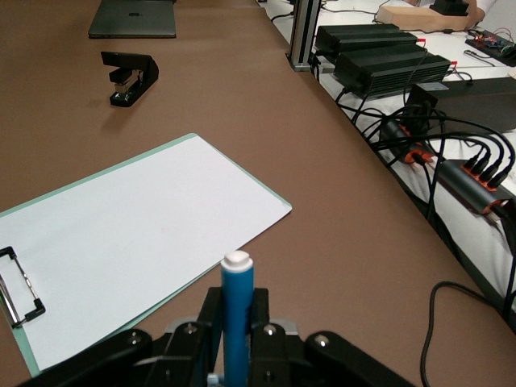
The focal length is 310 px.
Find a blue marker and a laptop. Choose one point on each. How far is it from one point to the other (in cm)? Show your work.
Blue marker: pixel (237, 262), depth ≈ 15.1 cm
Laptop: pixel (118, 18), depth ≈ 85.9 cm
Difference in the image plane ≈ 64.9 cm
Depth difference = 85.9 - 15.1 = 70.8 cm
Straight-line distance = √(difference in the image plane² + depth difference²) = √(64.9² + 70.8²) = 96.0 cm
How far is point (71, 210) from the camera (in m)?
0.376
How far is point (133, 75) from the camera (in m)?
0.569
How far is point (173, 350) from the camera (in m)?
0.105
